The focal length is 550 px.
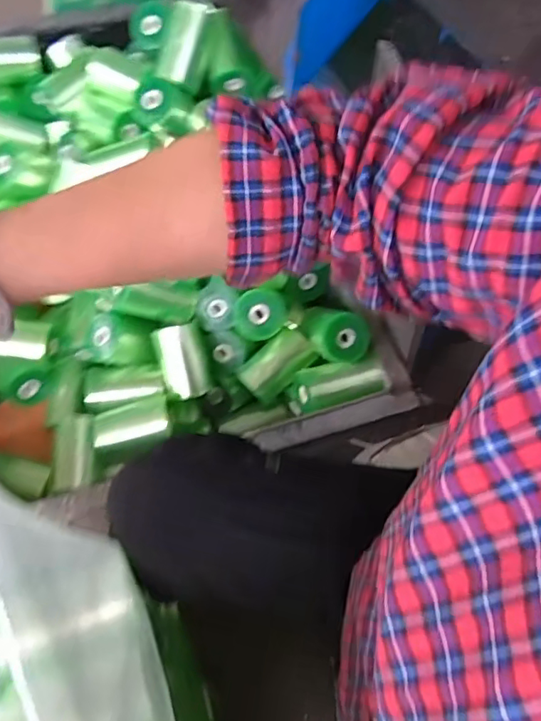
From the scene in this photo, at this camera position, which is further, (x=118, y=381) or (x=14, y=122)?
(x=14, y=122)

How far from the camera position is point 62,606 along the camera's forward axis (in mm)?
410

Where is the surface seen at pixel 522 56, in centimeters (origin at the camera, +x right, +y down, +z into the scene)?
(23.8, -28.8, 52.6)

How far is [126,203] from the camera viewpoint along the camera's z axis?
25.1 centimetres

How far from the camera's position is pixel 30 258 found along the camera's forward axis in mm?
231

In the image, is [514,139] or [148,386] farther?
[148,386]

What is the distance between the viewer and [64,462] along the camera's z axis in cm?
75.4

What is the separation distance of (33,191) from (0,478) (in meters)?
0.43

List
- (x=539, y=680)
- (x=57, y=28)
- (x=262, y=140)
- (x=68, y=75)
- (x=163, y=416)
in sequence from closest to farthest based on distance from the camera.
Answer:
(x=539, y=680) < (x=262, y=140) < (x=163, y=416) < (x=68, y=75) < (x=57, y=28)

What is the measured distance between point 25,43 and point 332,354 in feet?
2.36

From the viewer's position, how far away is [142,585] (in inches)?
17.08

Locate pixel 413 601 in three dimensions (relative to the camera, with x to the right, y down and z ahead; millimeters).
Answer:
(62, 104, 242)

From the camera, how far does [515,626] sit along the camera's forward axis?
7.92 inches

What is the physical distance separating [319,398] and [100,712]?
46.5 centimetres

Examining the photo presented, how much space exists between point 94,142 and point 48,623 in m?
0.72

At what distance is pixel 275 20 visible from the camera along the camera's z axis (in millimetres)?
735

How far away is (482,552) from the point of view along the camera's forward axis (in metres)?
0.23

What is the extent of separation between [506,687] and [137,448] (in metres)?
0.64

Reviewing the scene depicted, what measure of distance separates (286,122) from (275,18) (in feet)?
1.89

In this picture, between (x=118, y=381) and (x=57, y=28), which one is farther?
(x=57, y=28)

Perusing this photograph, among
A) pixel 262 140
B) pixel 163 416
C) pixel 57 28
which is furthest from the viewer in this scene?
pixel 57 28

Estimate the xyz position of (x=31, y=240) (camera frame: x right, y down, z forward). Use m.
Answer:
(-0.101, -0.051, 0.230)

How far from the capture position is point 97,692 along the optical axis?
39.1 cm
